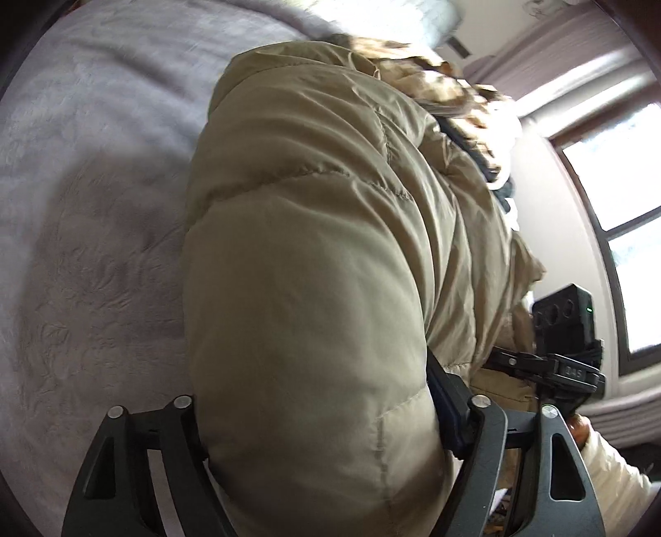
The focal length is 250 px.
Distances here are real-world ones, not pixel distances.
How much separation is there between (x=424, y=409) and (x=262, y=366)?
2.29 inches

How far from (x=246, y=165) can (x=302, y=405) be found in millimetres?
88

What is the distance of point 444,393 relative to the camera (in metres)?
0.08

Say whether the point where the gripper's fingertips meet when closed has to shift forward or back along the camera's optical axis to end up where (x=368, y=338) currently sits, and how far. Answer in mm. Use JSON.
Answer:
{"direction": "back", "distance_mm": 55}

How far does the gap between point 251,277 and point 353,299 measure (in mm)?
32

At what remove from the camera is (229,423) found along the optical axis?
66 mm

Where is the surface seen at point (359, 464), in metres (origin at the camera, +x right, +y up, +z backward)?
(0.008, -0.054, -0.061)

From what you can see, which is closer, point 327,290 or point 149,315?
point 327,290

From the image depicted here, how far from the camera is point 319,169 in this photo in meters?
0.09

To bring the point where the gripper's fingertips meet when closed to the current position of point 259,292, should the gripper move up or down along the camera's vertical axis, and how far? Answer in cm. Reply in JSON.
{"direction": "up", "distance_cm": 3.1}

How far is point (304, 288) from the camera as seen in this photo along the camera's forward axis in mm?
74

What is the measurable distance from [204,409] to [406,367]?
7.1 cm

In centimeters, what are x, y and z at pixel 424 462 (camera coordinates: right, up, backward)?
(3.3, -6.5, -7.0)

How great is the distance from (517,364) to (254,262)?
25.3 centimetres

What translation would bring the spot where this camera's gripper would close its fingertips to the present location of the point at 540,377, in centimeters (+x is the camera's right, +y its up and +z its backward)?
(20.2, -5.9, -4.2)

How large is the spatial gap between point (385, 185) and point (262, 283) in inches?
2.44

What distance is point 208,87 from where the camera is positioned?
10.47 inches

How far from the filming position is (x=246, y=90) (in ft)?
0.35

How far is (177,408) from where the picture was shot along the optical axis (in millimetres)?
73

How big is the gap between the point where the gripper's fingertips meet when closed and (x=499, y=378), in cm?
19.6

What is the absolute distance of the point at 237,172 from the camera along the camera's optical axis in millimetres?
91

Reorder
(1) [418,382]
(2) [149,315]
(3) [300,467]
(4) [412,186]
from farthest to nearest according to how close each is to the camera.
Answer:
(2) [149,315]
(4) [412,186]
(1) [418,382]
(3) [300,467]

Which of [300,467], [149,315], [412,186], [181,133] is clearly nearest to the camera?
[300,467]

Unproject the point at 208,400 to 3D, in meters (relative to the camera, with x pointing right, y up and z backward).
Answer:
(-0.041, -0.040, -0.071)

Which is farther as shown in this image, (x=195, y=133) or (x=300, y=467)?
(x=195, y=133)

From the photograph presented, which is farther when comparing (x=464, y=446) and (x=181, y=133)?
(x=181, y=133)

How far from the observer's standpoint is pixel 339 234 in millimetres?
82
